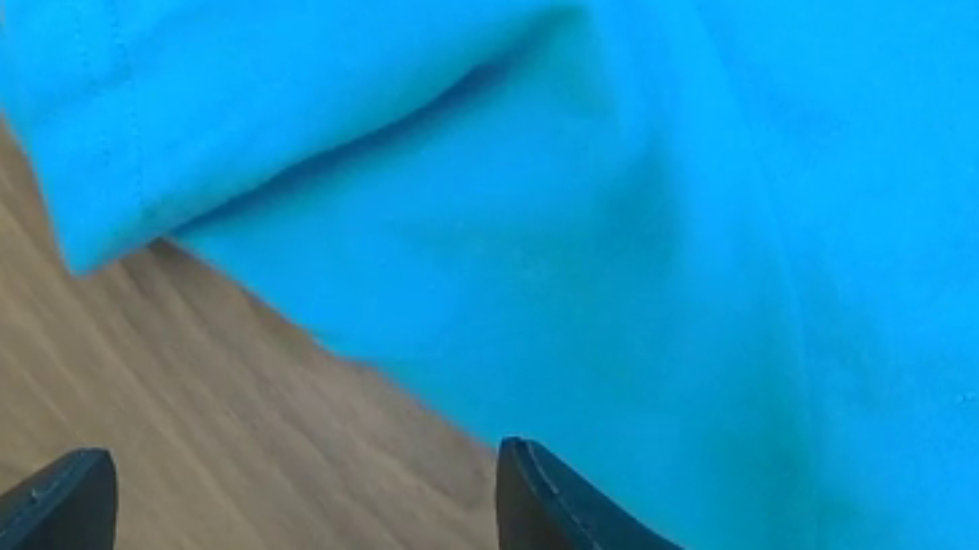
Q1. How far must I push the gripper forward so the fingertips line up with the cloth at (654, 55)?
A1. ~2.7 inches

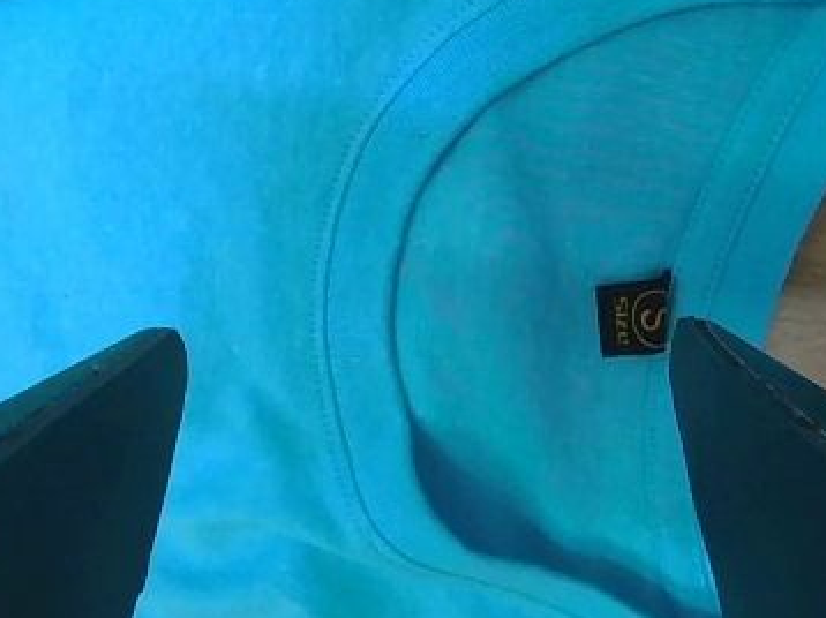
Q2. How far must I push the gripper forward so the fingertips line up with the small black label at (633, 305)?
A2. ~1.4 inches

